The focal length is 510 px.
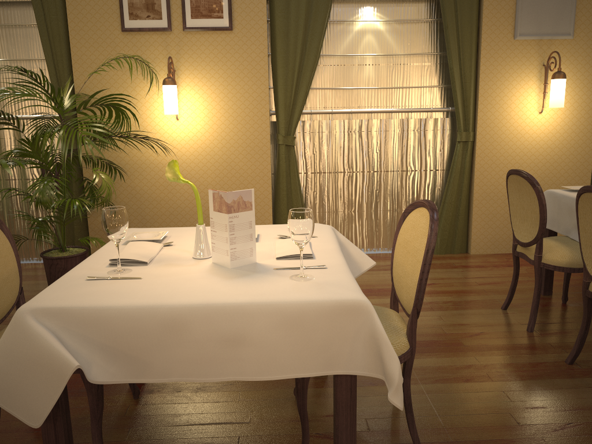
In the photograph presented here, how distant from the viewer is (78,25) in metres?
4.26

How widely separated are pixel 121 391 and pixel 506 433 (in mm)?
1739

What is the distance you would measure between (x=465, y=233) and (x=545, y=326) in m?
1.75

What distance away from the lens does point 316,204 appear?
482 cm

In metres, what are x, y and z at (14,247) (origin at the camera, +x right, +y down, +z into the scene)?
(-1.20, 0.11, 2.18)

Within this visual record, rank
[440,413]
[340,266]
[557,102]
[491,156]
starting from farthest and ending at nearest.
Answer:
[491,156]
[557,102]
[440,413]
[340,266]

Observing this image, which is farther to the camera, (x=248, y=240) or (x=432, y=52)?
(x=432, y=52)

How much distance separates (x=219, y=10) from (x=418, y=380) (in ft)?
10.9

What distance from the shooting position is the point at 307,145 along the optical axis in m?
4.71

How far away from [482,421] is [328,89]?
327cm

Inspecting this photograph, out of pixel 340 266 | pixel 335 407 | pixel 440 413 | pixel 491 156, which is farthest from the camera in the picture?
pixel 491 156

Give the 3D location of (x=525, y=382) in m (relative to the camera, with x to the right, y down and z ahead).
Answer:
(1.11, 0.78, 2.48)

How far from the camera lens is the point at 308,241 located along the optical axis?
166cm

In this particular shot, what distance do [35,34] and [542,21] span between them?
439 centimetres

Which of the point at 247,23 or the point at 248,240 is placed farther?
the point at 247,23

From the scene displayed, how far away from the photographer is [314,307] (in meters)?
1.50

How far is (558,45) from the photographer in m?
4.45

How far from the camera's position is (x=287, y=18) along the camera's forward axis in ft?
14.2

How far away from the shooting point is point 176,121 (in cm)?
445

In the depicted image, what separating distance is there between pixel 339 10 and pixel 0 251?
3540 millimetres

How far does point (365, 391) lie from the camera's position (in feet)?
7.96

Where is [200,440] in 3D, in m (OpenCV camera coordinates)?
(-0.39, 0.89, 2.08)

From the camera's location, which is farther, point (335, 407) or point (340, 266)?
point (340, 266)
